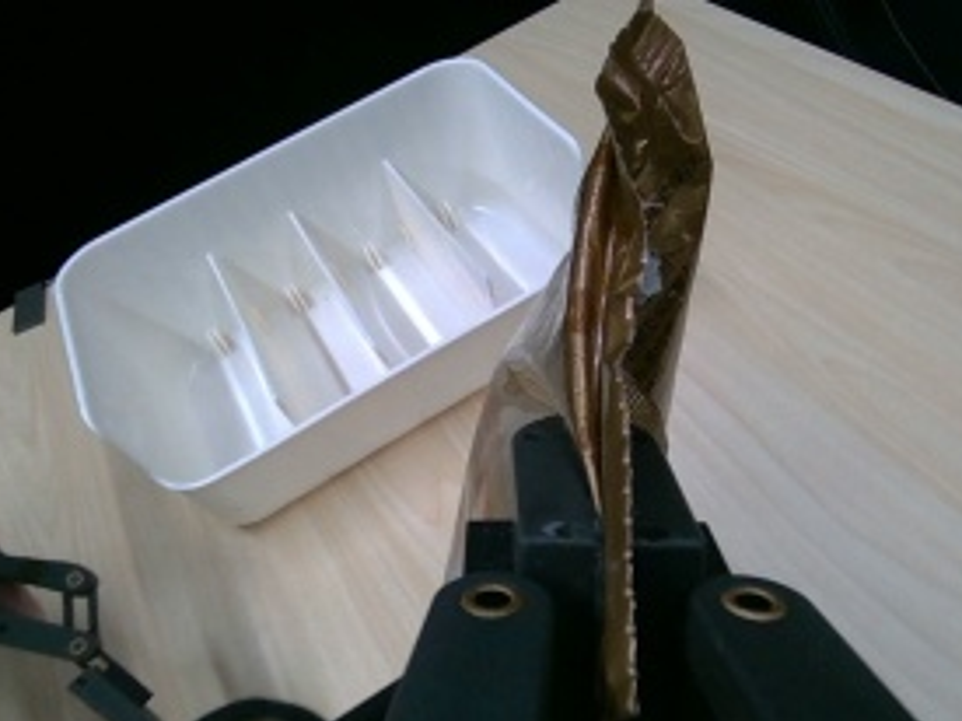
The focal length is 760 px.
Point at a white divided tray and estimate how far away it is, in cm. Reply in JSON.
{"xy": [295, 309], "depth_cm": 43.7}
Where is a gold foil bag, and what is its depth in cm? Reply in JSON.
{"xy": [589, 358], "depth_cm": 9.3}
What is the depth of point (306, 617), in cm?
33.0
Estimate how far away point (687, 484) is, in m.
0.324
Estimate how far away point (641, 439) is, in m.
0.107
